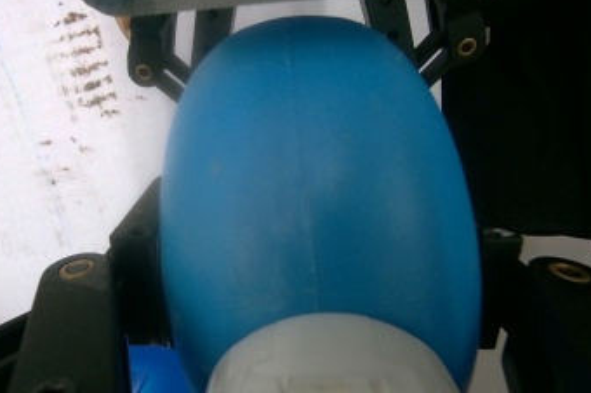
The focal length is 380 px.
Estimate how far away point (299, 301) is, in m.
0.065
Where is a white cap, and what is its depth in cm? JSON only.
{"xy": [329, 353], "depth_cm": 5.4}
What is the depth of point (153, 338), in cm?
8.3
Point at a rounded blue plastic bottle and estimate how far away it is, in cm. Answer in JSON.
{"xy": [318, 216], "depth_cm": 6.6}
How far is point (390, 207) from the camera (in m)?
0.066
